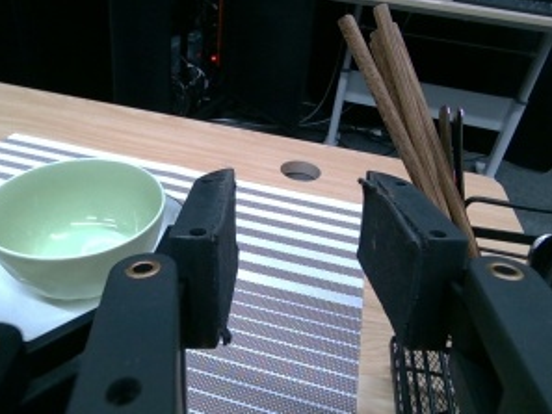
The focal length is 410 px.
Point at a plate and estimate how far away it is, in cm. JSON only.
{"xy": [2, 301], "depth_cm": 28.5}
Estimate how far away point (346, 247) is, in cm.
37.9
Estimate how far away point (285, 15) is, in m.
1.65
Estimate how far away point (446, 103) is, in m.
1.77
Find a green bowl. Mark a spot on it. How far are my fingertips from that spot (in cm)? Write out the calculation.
Where the fingertips would meet: at (298, 214), depth ~ 11.2 cm
Green bowl: at (69, 218), depth ~ 33.2 cm
Ahead = object depth - fingertip depth = 33.2 - 11.2 = 22.0 cm
Right of the fingertips ~ -17.1 cm
Down from the fingertips ~ 1.6 cm
Distance = sqrt(ahead**2 + right**2 + down**2) = sqrt(22.0**2 + (-17.1)**2 + 1.6**2) = 27.9 cm
